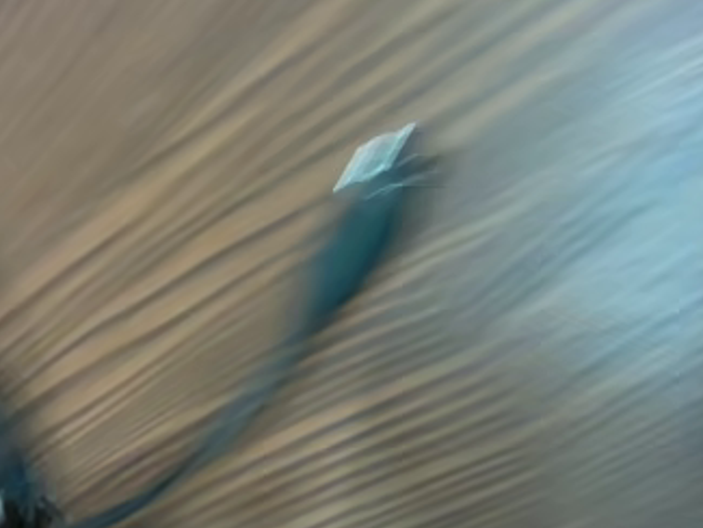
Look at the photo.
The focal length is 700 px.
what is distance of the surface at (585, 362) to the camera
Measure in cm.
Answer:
14.1 cm
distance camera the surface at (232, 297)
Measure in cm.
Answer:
18.9 cm
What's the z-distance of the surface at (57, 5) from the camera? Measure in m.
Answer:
0.227 m
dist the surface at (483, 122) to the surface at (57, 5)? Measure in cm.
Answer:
15.0 cm
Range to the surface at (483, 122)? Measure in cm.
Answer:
15.3 cm
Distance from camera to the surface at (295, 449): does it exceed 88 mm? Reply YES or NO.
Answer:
YES
